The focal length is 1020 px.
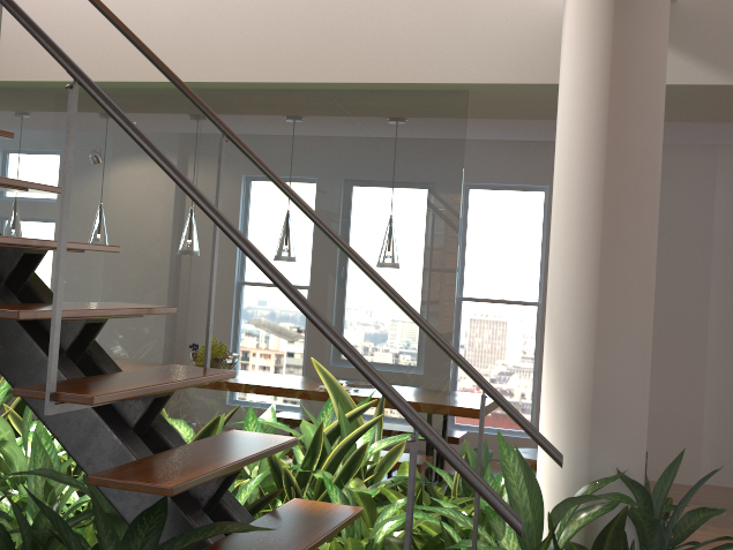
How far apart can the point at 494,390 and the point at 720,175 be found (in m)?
6.24

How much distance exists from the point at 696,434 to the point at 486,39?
16.9ft

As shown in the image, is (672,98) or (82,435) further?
(672,98)

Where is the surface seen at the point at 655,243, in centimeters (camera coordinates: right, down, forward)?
(88, -10, 317)

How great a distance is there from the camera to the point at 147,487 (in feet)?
6.95

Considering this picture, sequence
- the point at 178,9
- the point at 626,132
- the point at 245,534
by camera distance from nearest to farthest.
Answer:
1. the point at 245,534
2. the point at 626,132
3. the point at 178,9

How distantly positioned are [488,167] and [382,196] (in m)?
4.66

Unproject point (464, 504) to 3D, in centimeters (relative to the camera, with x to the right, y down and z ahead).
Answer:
(35, 83, 375)

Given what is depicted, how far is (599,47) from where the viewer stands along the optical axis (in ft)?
10.2

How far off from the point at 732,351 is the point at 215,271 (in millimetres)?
6312

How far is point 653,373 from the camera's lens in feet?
27.2

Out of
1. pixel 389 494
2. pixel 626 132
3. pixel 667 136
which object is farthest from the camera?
pixel 667 136

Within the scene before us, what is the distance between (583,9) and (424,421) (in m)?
1.73

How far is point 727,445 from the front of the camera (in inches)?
325

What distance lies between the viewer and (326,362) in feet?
14.3

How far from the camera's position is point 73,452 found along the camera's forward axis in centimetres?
245

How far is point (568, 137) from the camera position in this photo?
125 inches

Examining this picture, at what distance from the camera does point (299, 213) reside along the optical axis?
14.4 ft

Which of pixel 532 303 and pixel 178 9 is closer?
pixel 178 9

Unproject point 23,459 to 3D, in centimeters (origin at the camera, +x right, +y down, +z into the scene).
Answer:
(-120, 65, 357)

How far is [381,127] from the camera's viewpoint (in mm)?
4303

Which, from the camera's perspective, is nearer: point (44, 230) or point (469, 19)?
point (469, 19)

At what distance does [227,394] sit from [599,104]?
216cm
